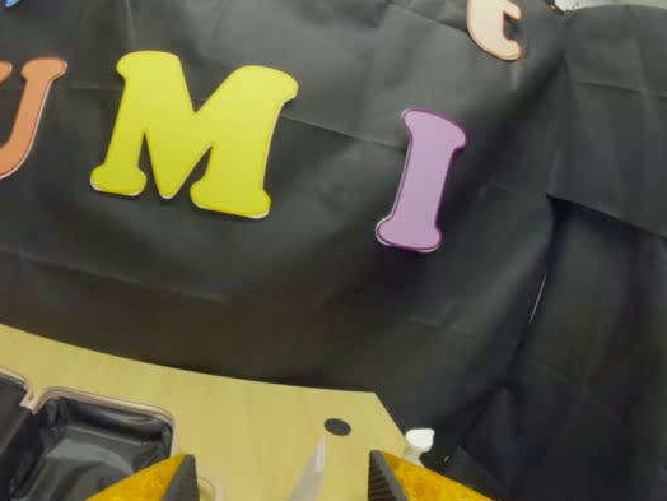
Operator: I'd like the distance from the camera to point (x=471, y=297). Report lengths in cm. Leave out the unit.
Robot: 89.5
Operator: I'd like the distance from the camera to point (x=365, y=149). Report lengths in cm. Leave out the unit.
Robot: 76.4
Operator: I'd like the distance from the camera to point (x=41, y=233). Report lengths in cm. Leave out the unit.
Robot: 65.4
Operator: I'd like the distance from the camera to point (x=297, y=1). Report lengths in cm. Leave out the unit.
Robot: 69.1
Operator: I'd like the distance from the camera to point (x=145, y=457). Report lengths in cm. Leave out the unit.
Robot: 45.7
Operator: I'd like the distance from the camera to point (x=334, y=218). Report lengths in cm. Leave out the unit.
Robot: 77.2
